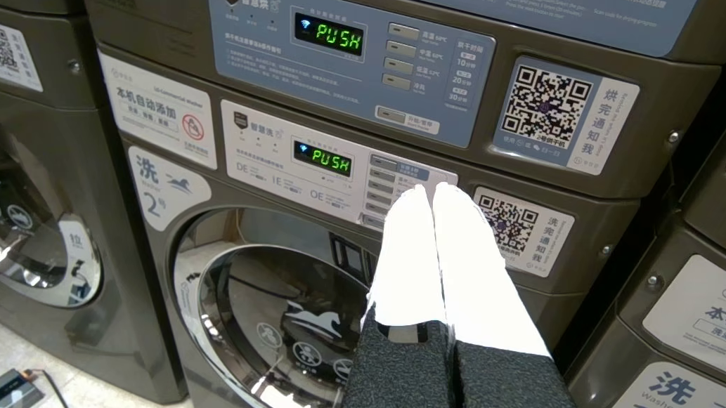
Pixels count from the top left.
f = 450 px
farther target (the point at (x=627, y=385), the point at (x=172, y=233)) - the point at (x=172, y=233)
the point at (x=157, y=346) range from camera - 105.3 centimeters
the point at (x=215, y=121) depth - 54.4 centimeters
